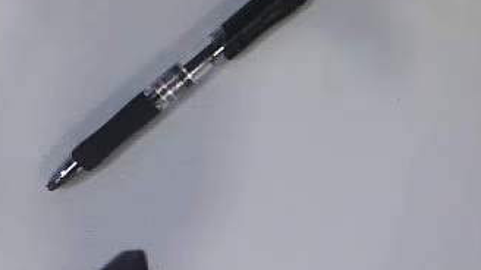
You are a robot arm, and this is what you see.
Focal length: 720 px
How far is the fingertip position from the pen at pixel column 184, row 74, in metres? approx 0.199 m
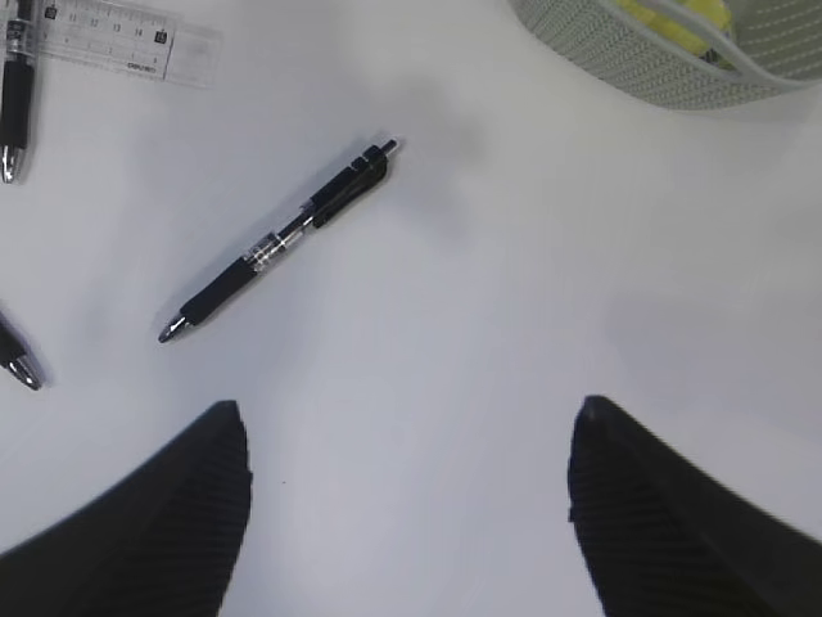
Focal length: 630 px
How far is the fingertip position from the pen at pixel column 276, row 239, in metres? approx 0.199 m
